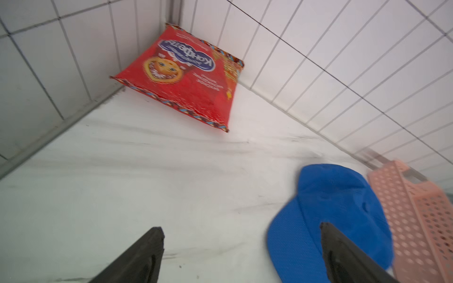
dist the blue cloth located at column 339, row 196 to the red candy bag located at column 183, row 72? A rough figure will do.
14 in

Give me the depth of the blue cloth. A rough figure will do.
11 in

